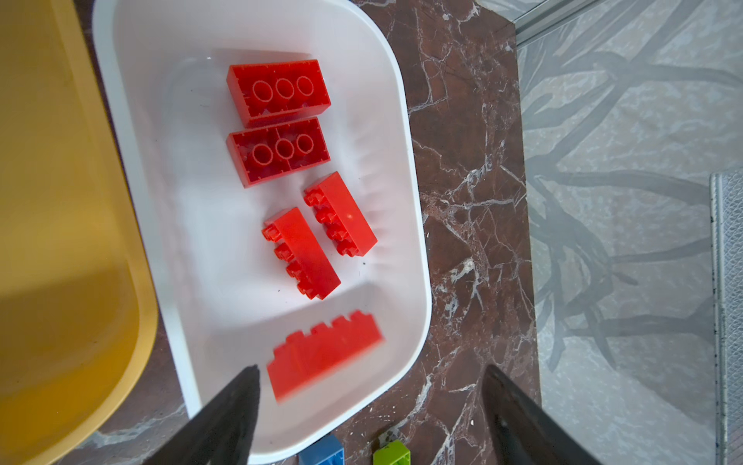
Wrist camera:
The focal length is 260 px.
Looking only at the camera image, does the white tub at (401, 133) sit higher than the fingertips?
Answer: yes
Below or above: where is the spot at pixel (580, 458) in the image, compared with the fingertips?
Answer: below
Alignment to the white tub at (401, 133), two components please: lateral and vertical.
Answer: right: 0.026 metres, up: 0.061 metres
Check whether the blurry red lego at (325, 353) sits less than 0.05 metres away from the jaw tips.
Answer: no
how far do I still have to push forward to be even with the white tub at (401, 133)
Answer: roughly 0.143 metres
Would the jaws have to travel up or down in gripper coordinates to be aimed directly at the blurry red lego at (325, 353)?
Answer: down
